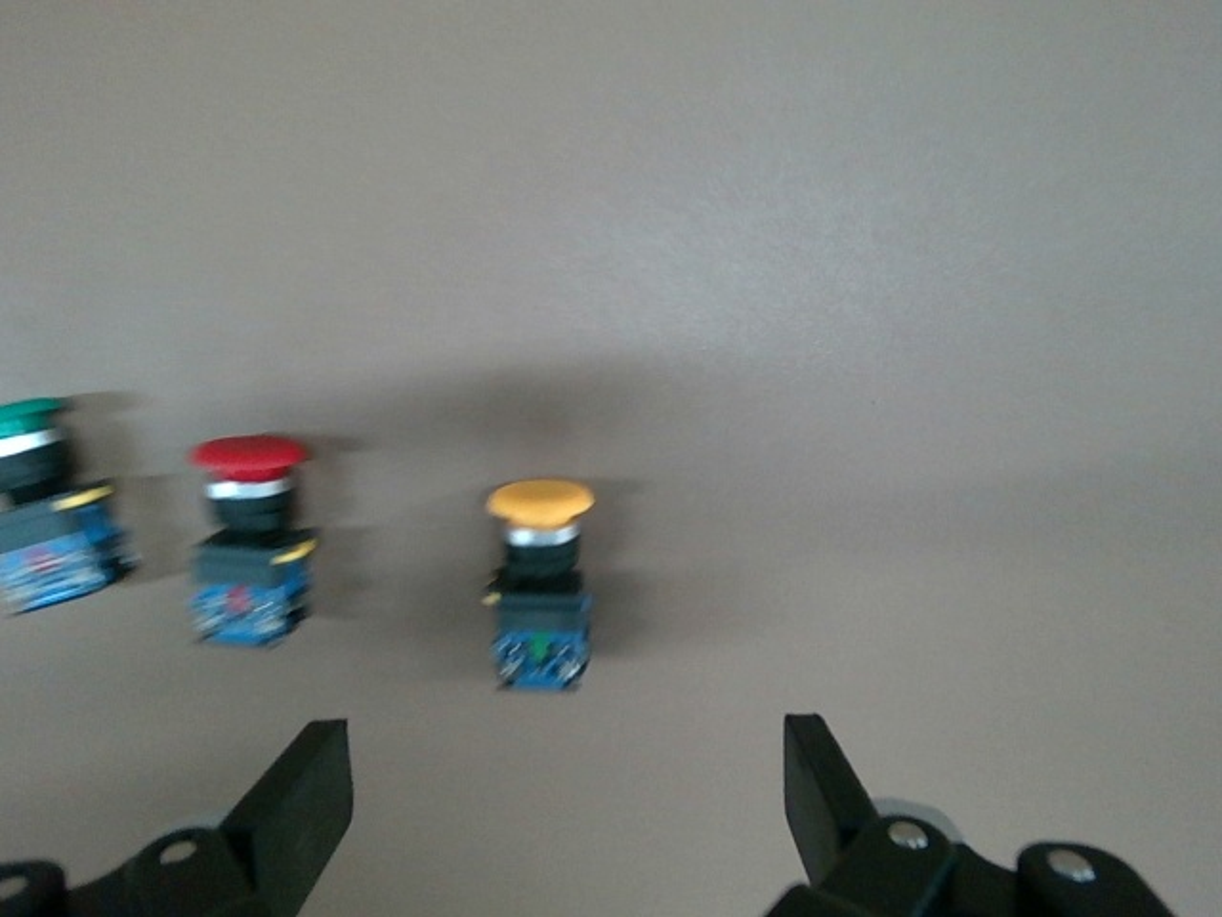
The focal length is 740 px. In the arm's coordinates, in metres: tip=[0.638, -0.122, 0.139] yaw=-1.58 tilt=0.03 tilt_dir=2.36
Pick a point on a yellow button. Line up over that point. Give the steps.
Yellow button: at (539, 574)
Where the gripper would land: (594, 555)
Gap right in the picture ≈ -0.020 m
Gap up in the picture ≈ 0.000 m
Picture right, in the arm's axes = (cos(yaw), sin(yaw)) = (cos(-1.58), sin(-1.58)) = (-0.009, -1.000)
Picture up, in the arm's axes = (-sin(yaw), cos(yaw)) = (1.000, -0.009)
Move = gap right · picture right + gap up · picture up = -0.020 · (-0.009, -1.000) + 0.000 · (1.000, -0.009) = (0.000, 0.020) m
New position = tip + move = (0.638, -0.122) + (0.000, 0.020) = (0.638, -0.102) m
Distance to move = √(0.000² + 0.020²) = 0.02000 m
Already lined up (within 0.02 m)? 0.02000 ≥ 0.02, so no
